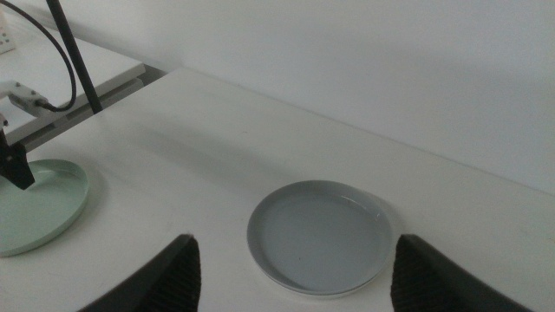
Operator: In which direction and by how much should the end effector translate sideways to align with the grey bowl at (x=316, y=234)? Give it in cm. Reply in plain English.
Robot: Close to 4.3 centimetres right.
Operator: How far must the jaws travel forward to reach the level of the grey bowl at (x=316, y=234)? Give it in cm. Reply in plain English.
Robot: 34.8 centimetres more.
